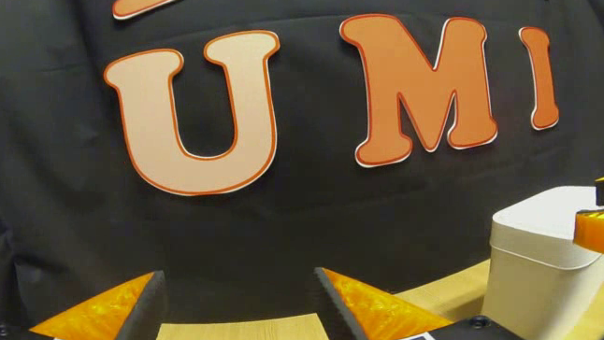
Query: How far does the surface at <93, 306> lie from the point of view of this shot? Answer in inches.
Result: Close to 3.5 inches.
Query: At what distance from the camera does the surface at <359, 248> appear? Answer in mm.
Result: Approximately 573 millimeters.
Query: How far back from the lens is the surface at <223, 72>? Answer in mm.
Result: It's about 494 millimeters away.
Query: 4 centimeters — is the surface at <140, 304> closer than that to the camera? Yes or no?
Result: No.
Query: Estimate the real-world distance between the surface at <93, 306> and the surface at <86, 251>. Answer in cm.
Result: That's roughly 52.1 centimeters.
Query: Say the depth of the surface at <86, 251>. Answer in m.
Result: Looks like 0.465 meters.
